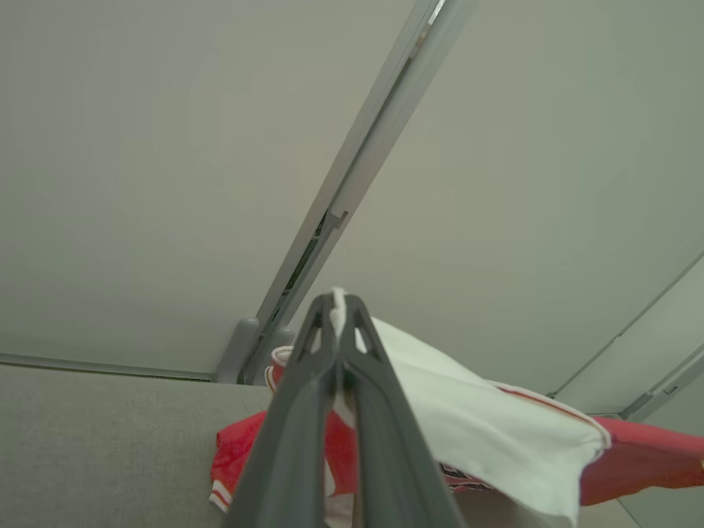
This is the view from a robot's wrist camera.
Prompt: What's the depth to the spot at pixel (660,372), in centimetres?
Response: 105.1 centimetres

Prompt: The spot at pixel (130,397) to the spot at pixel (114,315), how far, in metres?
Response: 0.320 metres

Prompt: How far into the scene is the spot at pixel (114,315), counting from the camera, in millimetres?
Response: 555 millimetres

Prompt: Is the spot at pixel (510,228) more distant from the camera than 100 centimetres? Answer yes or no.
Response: no

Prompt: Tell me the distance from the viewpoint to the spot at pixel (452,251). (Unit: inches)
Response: 28.8 inches

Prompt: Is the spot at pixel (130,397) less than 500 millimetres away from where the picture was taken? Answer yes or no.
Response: yes

